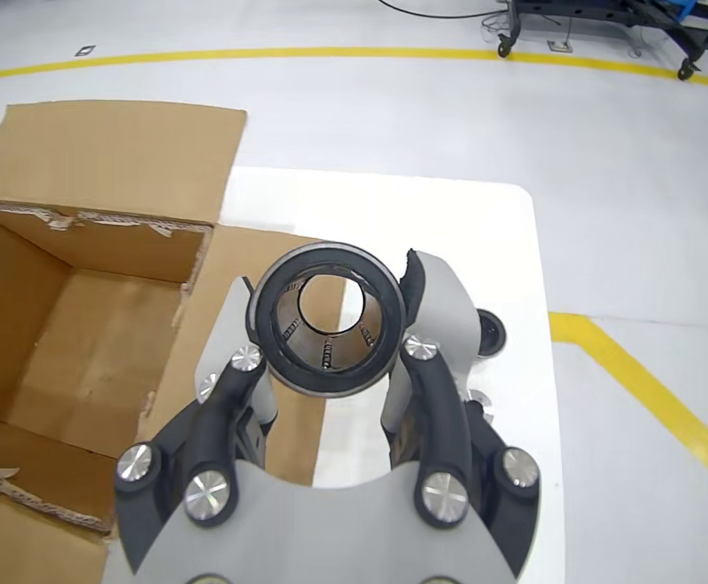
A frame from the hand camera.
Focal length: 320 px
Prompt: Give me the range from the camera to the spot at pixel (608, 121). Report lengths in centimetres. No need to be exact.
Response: approx. 137 centimetres

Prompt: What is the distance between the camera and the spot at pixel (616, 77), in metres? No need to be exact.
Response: approx. 1.49 metres

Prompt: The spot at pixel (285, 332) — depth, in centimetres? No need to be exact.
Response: approx. 10 centimetres

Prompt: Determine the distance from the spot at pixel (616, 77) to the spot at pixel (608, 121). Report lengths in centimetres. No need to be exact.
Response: approx. 38 centimetres

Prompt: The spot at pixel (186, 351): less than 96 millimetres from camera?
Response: no

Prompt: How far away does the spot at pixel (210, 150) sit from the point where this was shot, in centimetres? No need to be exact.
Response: approx. 28 centimetres

